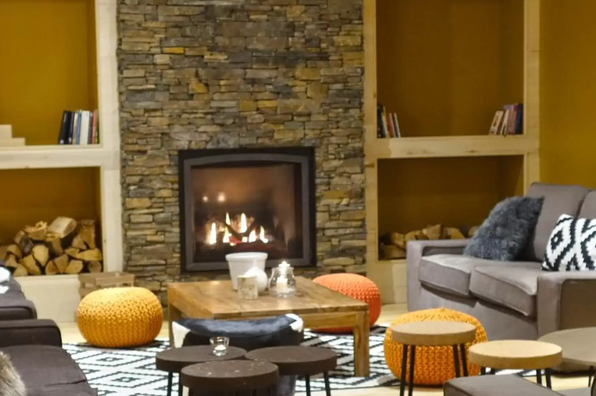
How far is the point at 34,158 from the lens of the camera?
28.6 ft

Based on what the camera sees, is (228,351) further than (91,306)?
No

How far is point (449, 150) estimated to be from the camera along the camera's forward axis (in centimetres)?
938

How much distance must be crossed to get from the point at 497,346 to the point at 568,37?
450cm

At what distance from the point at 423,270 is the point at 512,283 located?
123 centimetres

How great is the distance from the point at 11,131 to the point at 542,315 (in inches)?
156

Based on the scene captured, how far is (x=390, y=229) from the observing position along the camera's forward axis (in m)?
9.98

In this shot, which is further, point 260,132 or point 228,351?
point 260,132

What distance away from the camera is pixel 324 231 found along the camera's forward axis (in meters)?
9.10

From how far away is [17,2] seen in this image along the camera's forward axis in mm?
9209

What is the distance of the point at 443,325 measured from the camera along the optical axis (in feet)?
18.6

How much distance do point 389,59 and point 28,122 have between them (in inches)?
101

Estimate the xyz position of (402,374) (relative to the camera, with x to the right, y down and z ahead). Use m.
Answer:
(0.43, 0.73, 5.62)

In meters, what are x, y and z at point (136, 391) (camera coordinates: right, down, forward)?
(-0.78, 0.94, 6.67)

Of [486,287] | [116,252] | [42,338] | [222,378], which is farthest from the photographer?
[116,252]

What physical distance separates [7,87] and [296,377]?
3517mm

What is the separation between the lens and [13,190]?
30.4 ft

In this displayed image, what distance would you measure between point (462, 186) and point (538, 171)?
691mm

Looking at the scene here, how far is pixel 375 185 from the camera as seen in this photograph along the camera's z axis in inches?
365

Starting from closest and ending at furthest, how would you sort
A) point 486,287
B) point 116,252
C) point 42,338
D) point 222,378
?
point 222,378, point 42,338, point 486,287, point 116,252

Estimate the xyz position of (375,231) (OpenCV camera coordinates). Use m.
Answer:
(0.53, 0.23, 9.33)

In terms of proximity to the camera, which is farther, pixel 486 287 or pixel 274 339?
pixel 486 287

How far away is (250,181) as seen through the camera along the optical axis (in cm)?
906
